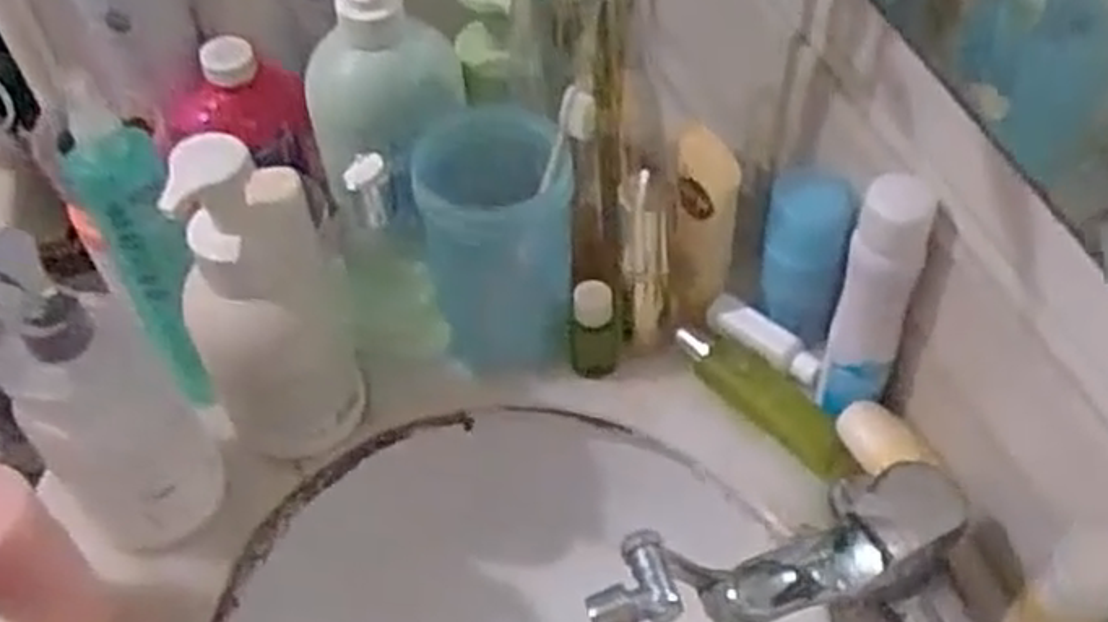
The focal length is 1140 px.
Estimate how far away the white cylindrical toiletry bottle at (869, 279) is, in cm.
60.4
